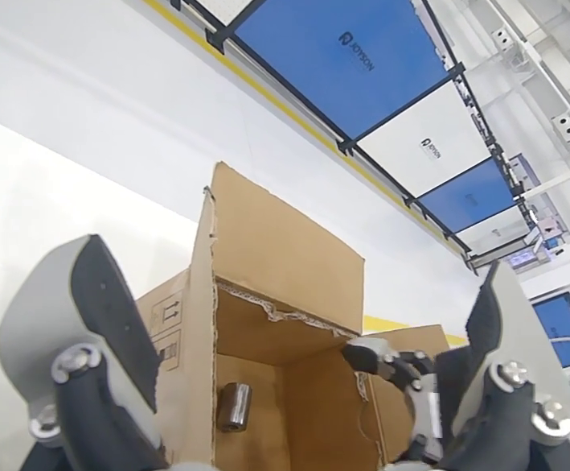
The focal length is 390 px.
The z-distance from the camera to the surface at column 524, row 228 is 5.2 m.
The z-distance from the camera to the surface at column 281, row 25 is 2.3 m.
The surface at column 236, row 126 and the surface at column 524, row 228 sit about 4.8 m from each other.
